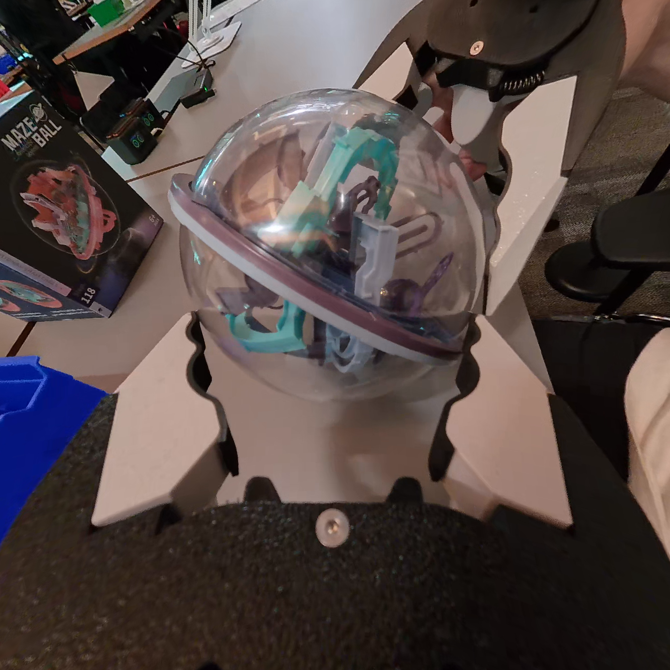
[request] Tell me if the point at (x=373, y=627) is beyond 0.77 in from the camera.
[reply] Yes.
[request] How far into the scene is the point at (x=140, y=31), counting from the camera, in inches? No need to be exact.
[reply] ~86 in.
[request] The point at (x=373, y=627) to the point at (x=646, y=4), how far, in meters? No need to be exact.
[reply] ~0.28 m.
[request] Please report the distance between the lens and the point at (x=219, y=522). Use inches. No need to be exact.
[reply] ~2 in.
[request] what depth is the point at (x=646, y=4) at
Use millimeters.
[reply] ~141 mm.
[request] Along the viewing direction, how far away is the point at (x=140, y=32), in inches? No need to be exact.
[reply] ~86 in.
